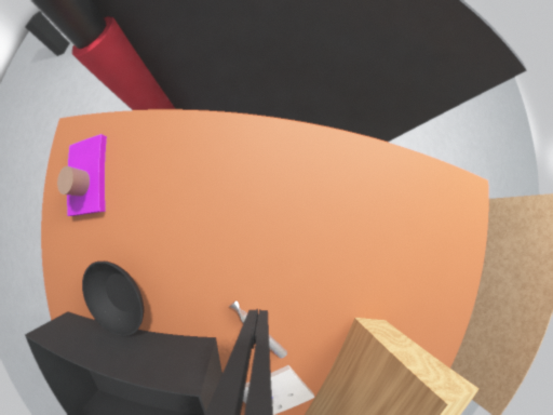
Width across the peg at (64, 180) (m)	0.03 m
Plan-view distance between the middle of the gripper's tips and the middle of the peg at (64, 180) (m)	0.23 m
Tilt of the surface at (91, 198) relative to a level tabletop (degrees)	1°
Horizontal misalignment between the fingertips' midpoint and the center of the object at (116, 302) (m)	0.16 m
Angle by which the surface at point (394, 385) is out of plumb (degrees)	0°
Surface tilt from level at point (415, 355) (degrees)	90°
